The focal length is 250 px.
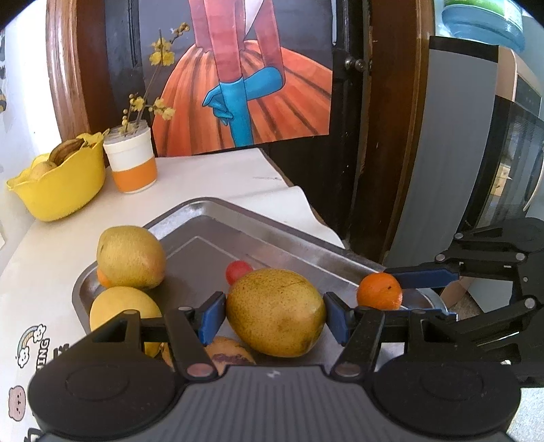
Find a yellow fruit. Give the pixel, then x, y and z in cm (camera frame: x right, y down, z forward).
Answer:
[125,300], at (-9.7, 4.2, 14.1)

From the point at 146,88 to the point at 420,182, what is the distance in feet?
2.744

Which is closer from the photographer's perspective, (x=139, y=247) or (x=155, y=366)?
(x=155, y=366)

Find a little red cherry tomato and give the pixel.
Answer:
[237,270]

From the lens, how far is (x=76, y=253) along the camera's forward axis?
25.0 centimetres

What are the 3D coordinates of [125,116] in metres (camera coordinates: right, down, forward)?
(-0.212, -0.171, 0.286)

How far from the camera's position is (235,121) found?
0.706 m

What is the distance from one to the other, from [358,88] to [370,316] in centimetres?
93.1

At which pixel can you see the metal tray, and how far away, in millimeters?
(272, 235), 245 millimeters

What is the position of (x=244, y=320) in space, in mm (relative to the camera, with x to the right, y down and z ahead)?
(-16, 47, 133)

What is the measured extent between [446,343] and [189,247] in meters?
0.236

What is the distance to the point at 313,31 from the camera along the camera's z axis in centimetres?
59.9

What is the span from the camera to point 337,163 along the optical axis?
94.7 centimetres

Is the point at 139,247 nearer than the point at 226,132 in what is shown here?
Yes

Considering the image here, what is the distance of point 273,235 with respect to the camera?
9.63 inches

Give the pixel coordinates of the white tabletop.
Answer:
(211, 173)

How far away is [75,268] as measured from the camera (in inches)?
9.10

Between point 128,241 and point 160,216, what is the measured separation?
0.114 m

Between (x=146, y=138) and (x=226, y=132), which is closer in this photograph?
(x=146, y=138)

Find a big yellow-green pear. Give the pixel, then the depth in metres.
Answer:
(274,311), 0.128 metres

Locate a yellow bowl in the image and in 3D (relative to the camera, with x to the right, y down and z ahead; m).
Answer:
(60, 184), at (-0.315, -0.076, 0.265)

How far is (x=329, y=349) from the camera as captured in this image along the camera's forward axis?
160 mm

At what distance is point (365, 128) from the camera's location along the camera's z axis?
841mm
